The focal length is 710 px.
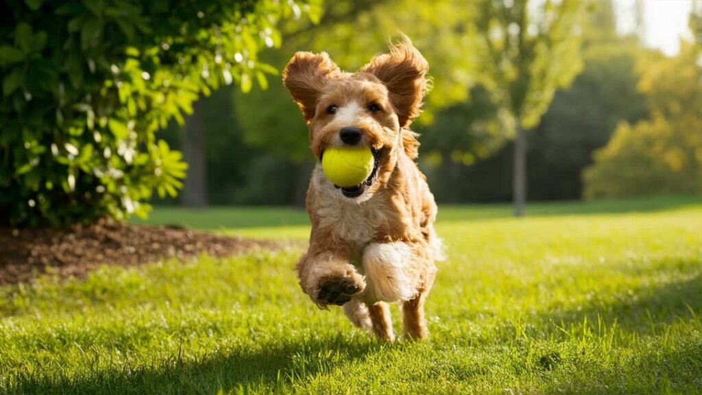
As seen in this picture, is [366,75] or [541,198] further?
[541,198]

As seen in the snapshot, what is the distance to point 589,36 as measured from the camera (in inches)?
1758

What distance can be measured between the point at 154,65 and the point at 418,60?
10.7 ft

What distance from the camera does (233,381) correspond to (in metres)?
3.52

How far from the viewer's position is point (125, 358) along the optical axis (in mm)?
4117

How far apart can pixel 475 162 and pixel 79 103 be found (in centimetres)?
3655

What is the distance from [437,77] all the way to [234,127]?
63.9ft

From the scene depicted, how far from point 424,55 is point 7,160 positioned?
1486cm

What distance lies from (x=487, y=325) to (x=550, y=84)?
17.9m

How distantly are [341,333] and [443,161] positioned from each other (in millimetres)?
35199

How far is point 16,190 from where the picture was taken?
781 centimetres

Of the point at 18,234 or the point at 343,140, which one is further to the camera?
the point at 18,234

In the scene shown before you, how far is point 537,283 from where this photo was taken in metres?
6.71

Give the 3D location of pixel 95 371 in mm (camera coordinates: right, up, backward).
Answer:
(-1339, -911, -3744)

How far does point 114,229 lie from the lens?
337 inches

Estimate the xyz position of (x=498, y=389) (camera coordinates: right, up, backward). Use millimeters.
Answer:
(682, -884, -3295)

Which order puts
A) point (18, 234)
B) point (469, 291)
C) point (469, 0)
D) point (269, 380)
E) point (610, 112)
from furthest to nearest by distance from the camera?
point (610, 112) > point (469, 0) > point (18, 234) > point (469, 291) > point (269, 380)

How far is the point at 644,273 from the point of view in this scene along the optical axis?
23.8 ft

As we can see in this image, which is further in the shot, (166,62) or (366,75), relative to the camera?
(166,62)

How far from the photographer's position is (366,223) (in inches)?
159

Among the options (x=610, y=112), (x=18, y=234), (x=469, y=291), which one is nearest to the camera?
(x=469, y=291)

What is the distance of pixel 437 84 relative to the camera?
808 inches

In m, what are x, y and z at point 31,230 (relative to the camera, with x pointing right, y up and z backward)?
(-3.59, -0.37, -8.02)
